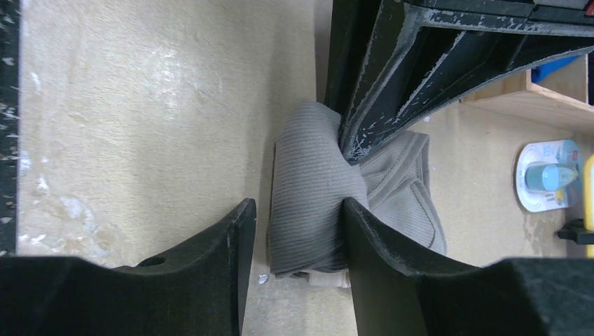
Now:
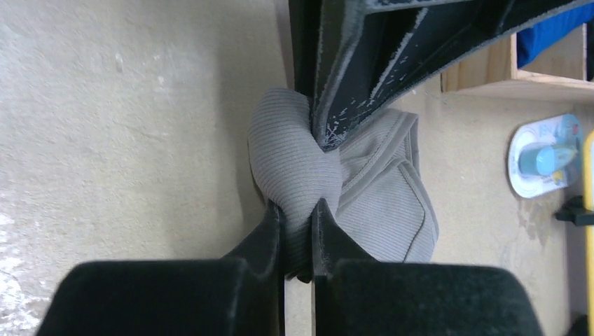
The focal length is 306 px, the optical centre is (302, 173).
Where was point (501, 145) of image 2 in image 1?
[510, 159]
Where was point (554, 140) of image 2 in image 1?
[556, 161]
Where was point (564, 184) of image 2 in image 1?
[566, 205]
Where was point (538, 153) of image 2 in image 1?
[543, 169]
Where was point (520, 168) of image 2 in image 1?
[526, 182]
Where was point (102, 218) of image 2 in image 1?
[168, 166]
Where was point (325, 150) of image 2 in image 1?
moved
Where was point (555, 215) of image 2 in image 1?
[557, 234]
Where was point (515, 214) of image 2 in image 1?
[521, 226]
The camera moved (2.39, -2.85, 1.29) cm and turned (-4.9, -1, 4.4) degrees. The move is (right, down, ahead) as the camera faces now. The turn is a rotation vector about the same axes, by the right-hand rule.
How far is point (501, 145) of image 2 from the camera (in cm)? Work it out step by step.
Same point in image 1: (510, 159)
Lens distortion: small
Corrected for the turn = (510, 159) rotated by (4.9, 1, -4.4) degrees = (517, 116)
Parallax in y = 116 - 145 = -29 px
Pixels from centre = 116 - 173 = -57 px
Depth = (focal length · move down - pixels from centre · move ahead) / parallax = (306 · (-2.85) - (-57) · 1.29) / (-29) = (-872.1 - (-73.53)) / (-29) = -798.57 / (-29) = 27.5 cm
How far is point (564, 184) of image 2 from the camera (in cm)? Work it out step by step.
Same point in image 1: (566, 205)
Lens distortion: small
Corrected for the turn = (566, 205) rotated by (4.9, 1, -4.4) degrees = (575, 158)
Parallax in y = 158 - 184 = -26 px
Pixels from centre = 158 - 173 = -15 px
Depth = (focal length · move down - pixels from centre · move ahead) / parallax = (306 · (-2.85) - (-15) · 1.29) / (-26) = (-872.1 - (-19.35)) / (-26) = -852.75 / (-26) = 32.8 cm
